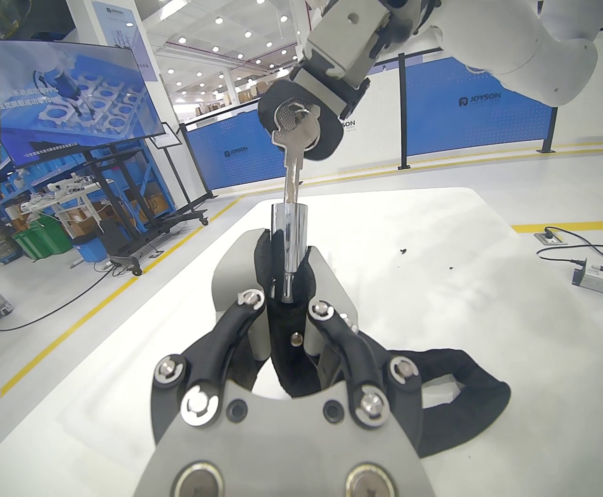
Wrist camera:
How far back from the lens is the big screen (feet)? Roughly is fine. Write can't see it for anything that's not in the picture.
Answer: 5 ft.
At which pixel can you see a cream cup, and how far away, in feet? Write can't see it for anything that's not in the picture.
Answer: can't see it
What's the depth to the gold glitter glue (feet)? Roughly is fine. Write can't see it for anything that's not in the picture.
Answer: can't see it
